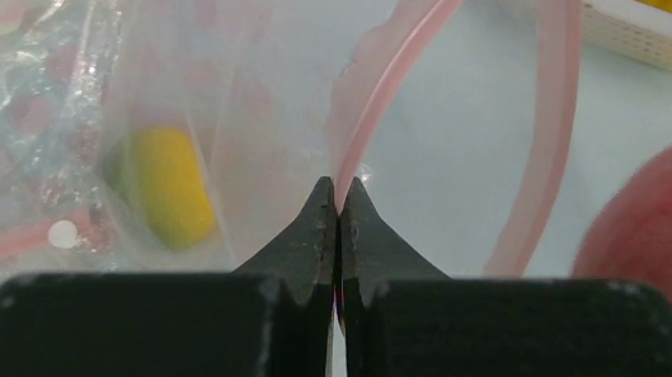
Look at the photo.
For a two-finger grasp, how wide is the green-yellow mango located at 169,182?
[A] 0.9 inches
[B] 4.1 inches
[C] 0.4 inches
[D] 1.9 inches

[D]

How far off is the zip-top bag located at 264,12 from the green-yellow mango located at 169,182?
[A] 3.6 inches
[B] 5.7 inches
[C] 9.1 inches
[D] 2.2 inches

[B]

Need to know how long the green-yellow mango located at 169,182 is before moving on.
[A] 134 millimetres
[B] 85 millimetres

[B]

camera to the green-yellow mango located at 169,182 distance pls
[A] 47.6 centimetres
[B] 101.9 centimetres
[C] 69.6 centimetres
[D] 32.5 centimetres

[D]

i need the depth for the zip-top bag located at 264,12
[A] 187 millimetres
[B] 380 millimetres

[B]

